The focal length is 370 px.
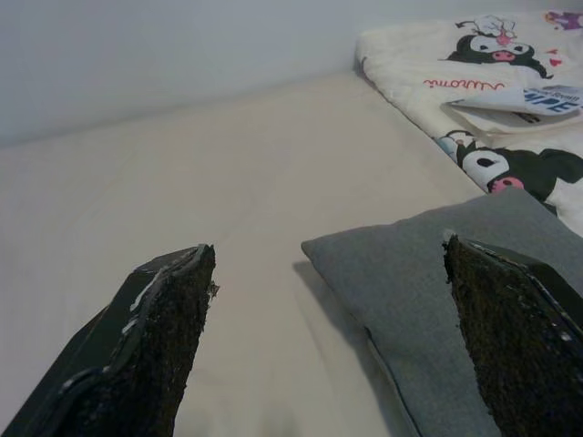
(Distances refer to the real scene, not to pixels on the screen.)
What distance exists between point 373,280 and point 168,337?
0.312 metres

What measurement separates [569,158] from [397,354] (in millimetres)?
426

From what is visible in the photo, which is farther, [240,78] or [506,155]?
[240,78]

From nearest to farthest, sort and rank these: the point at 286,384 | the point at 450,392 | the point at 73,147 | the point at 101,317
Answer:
the point at 101,317 → the point at 450,392 → the point at 286,384 → the point at 73,147

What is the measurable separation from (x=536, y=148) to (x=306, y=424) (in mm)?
515

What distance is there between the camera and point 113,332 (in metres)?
0.063

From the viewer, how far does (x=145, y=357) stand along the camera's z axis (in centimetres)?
6.5

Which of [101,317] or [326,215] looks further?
[326,215]

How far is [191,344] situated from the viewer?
9.2 centimetres

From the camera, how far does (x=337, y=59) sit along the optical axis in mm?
874

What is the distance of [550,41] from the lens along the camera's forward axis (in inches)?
32.90

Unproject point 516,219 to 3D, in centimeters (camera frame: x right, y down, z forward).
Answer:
(23.3, 0.3, 38.9)

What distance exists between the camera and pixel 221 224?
21.17 inches

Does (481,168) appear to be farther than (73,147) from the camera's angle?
No

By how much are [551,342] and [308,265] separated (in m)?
0.411

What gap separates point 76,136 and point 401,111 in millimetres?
679

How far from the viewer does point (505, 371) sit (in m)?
0.076

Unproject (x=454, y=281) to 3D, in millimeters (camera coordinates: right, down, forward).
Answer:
(45, 18, 104)

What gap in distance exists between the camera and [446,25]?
2.877 ft

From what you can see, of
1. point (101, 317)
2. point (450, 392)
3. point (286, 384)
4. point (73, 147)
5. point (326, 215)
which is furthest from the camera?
point (73, 147)

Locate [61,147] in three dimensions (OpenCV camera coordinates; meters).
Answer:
(-0.481, -0.143, 0.767)

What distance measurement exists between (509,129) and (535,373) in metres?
0.647

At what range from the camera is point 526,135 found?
596 mm
